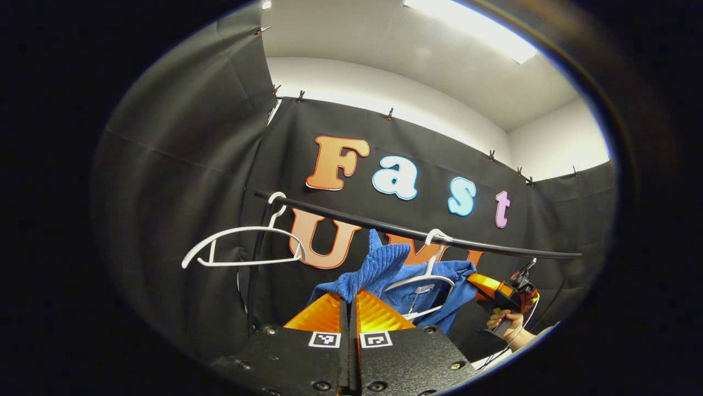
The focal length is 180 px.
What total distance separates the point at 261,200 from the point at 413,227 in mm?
722

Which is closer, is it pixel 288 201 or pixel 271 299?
pixel 288 201

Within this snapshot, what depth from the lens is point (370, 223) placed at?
29.6cm

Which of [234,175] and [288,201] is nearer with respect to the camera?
[288,201]

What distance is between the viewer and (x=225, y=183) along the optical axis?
0.620m

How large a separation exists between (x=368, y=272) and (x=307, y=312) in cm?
6.7

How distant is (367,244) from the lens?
740mm

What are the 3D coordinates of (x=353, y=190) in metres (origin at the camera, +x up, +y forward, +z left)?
(0.048, 0.768, -0.011)

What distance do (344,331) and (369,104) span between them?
1.137 metres

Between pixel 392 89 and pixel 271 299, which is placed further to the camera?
pixel 392 89

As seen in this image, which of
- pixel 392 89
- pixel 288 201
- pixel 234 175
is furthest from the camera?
pixel 392 89

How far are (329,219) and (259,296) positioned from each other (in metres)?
0.624

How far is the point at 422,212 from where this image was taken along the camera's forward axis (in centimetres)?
76.0

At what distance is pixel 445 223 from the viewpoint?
752 mm

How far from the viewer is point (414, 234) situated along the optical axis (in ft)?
0.883

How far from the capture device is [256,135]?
764 mm

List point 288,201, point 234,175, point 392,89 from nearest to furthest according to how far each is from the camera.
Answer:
point 288,201, point 234,175, point 392,89

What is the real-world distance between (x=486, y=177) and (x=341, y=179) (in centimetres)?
85.2

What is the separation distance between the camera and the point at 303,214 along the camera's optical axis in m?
0.747

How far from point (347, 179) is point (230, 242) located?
0.664m

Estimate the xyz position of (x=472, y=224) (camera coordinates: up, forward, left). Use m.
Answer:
(-0.142, 0.754, -0.636)

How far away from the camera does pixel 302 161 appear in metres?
0.795

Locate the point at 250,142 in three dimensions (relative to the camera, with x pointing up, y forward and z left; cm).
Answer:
(32.6, 73.5, 50.2)
